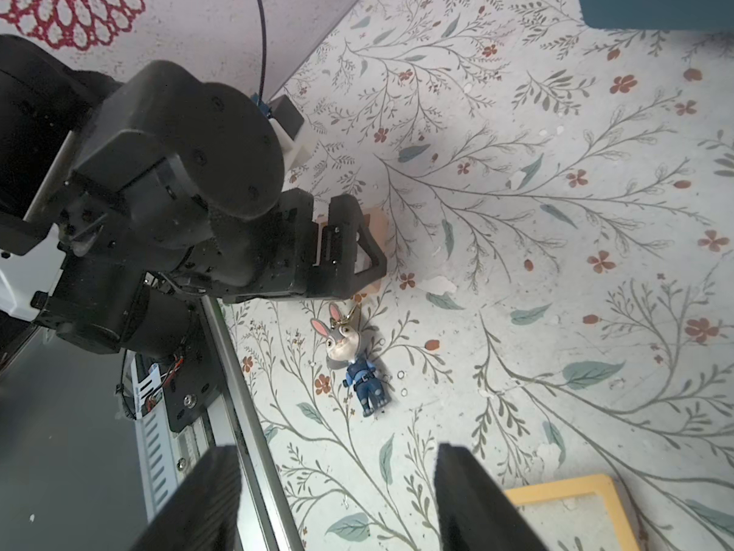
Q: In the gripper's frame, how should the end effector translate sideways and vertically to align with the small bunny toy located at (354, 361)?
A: Right by 1.2 centimeters, down by 12.6 centimeters.
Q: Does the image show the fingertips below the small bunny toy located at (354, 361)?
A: Yes.
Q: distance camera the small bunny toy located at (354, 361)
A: 30.7 centimeters.
